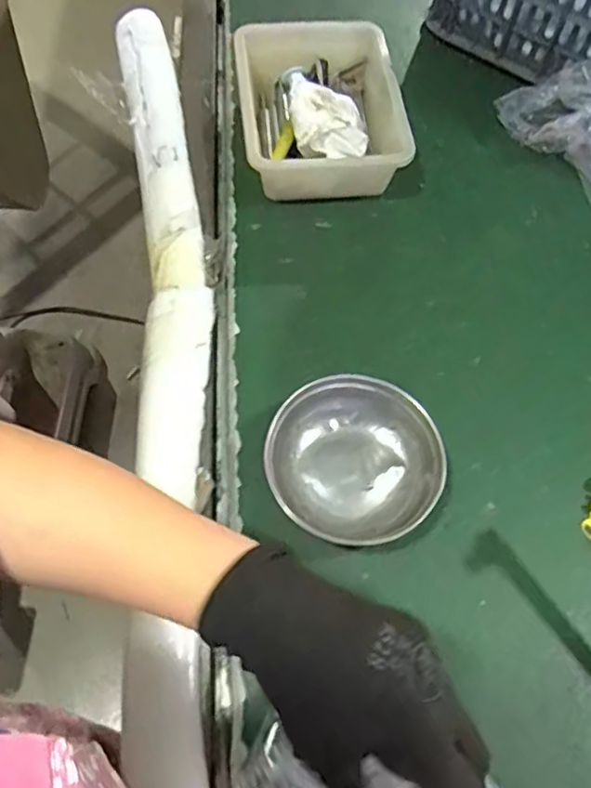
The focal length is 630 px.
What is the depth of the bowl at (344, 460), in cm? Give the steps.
Endpoints: (263, 460), (447, 460)
Actual size ≈ 15.9 cm
Size in the image = 447 − 263 = 184 px
Depth = focal length × actual size / size in the image = 630 × 15.9 / 184 = 54.4 cm
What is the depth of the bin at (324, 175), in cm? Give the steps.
Endpoints: (240, 111), (406, 111)
Actual size ≈ 19.2 cm
Size in the image = 406 − 240 = 166 px
Depth = focal length × actual size / size in the image = 630 × 19.2 / 166 = 72.9 cm
